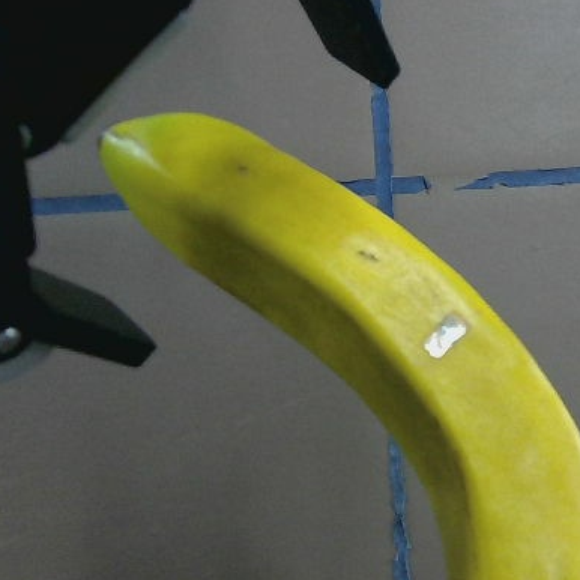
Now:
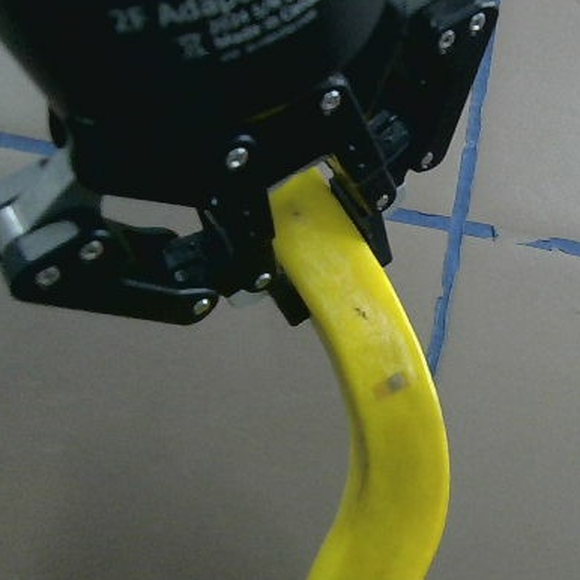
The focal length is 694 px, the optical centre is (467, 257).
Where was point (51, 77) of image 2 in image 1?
out of view
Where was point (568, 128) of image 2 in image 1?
[482, 44]
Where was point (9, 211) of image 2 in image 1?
moved
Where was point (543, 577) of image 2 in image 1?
hidden
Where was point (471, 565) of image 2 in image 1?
hidden
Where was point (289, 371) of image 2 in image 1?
[239, 393]
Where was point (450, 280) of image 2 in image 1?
hidden
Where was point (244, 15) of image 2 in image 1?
moved
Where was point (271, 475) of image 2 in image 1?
[248, 508]
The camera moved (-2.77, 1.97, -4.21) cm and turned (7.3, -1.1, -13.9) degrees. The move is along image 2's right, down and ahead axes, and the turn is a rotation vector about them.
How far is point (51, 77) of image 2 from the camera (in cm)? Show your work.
Match in image 1: out of view, so can't triangulate
Depth ≈ 10.7 cm
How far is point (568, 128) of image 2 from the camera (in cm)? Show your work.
Match in image 1: (482, 44)
Lens distortion: small
Corrected for the turn = (482, 44) rotated by (-7.3, 1.1, 13.9) degrees = (533, 148)
Disparity in x = 533 − 568 = -35 px
Pixels from centre = 533 − 467 = 66 px
Depth = (focal length × move right − pixels from centre × move ahead) ÷ disparity = (694 × (-2.77) − 66 × (-4.21)) ÷ (-35) = (-1922.38 − (-277.86)) ÷ (-35) = -1644.52 ÷ (-35) = 47.0 cm
